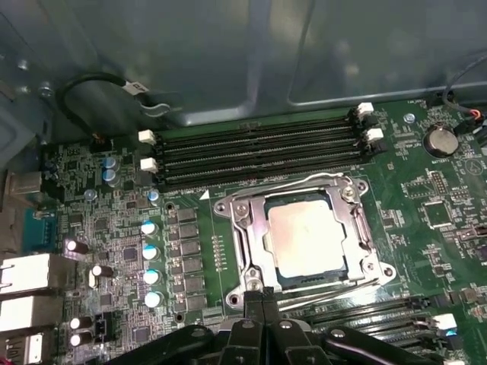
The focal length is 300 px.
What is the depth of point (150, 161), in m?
0.18
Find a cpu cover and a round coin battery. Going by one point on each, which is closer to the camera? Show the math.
Cpu cover: at (255, 233), depth ~ 18.2 cm
Round coin battery: at (440, 139), depth ~ 20.9 cm
Depths: 18.2 < 20.9
Closer to the camera: cpu cover
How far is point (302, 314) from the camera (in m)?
0.17
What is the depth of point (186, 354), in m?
0.10
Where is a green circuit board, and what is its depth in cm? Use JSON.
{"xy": [114, 228], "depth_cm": 18.7}
